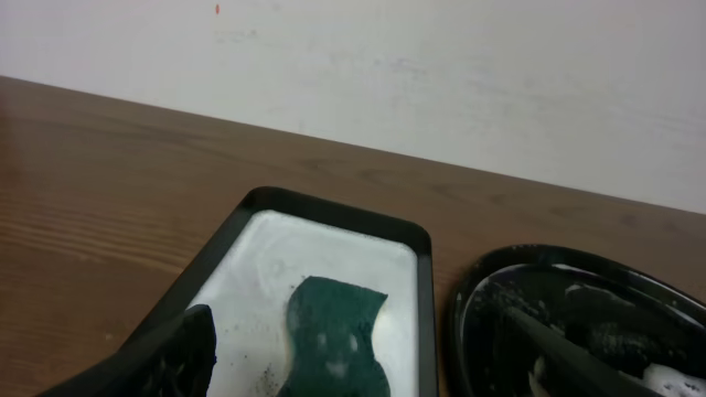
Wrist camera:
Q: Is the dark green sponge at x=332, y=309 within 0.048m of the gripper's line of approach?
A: No.
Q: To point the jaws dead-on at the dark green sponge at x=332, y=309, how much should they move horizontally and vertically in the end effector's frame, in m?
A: left: 0.017; down: 0.116
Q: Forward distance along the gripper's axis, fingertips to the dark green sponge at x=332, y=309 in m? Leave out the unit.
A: 0.129
